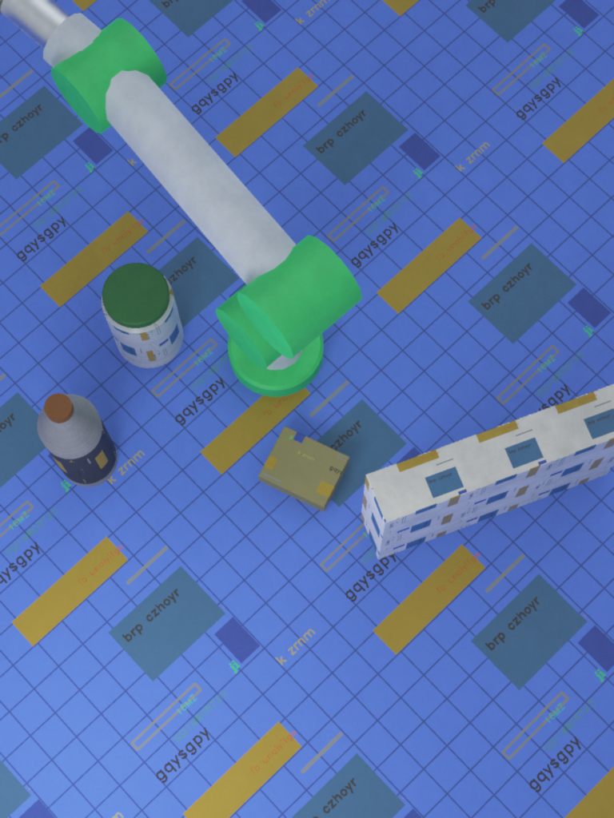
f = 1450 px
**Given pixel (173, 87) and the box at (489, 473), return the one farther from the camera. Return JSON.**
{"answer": "pixel (173, 87)"}

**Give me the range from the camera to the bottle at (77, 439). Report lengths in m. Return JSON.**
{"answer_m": 1.59}

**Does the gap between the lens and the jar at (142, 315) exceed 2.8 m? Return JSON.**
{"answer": false}

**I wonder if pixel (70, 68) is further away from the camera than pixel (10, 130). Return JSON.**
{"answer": false}

